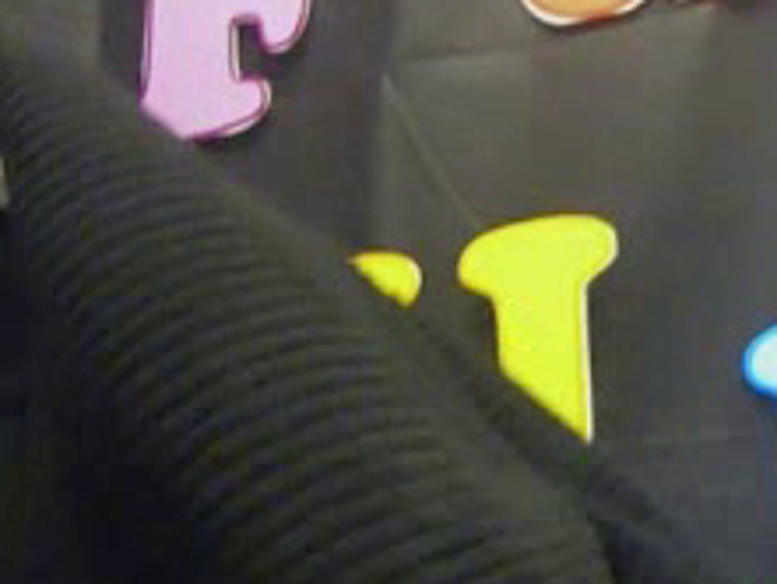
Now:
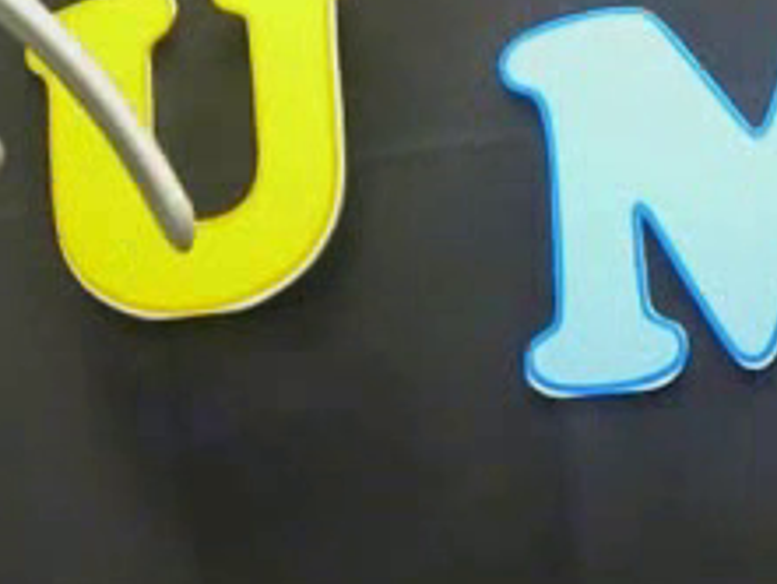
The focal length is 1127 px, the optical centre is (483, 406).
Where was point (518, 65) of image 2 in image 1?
[764, 362]
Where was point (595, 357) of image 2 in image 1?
out of view
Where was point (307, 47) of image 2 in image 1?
[557, 335]
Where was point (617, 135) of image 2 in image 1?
out of view
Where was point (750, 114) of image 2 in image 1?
out of view
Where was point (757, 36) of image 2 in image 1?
out of view
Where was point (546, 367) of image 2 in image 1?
out of view
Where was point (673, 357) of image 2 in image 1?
out of view
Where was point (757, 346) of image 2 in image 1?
out of view
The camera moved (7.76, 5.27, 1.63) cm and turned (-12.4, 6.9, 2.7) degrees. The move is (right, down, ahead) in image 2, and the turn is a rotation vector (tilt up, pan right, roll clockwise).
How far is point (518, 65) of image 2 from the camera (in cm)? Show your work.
In image 1: (764, 362)
Lens distortion: too large to triangulate
Depth ~ 74.7 cm
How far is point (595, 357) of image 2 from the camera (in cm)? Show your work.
In image 1: out of view, so can't triangulate
Depth ~ 72.6 cm
